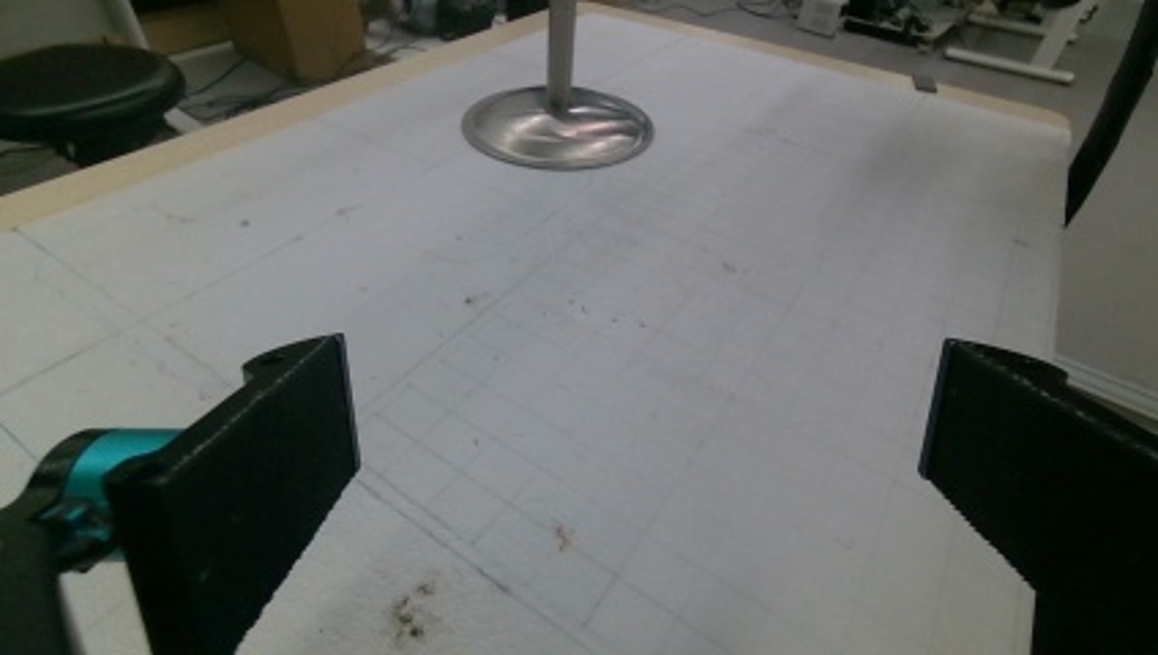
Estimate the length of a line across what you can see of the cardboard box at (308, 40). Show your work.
Actual size ≈ 47.9 cm
Edge pixels: (233, 40), (361, 40)
Size in pixels = 361 − 233 = 128 px
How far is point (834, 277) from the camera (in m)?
0.34
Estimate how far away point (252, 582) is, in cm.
6.7
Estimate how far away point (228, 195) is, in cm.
37.3
